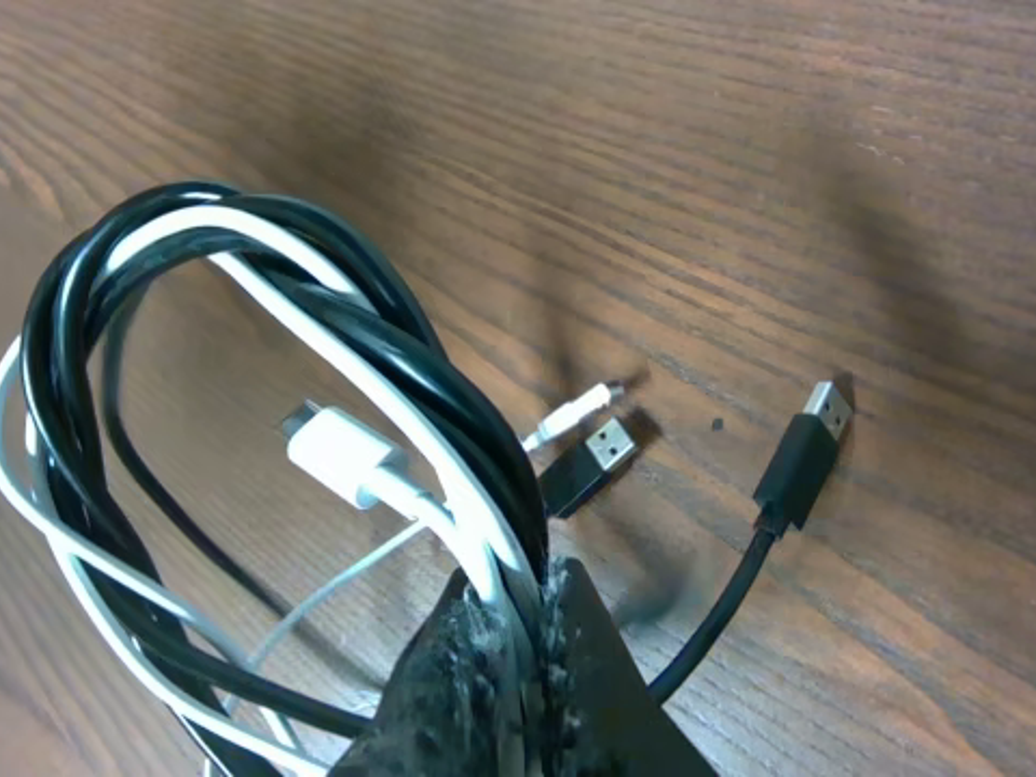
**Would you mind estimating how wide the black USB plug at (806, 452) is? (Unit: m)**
0.014 m.

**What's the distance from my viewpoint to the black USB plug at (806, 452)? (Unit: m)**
0.180 m.

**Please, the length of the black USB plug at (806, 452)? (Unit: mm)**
42 mm.

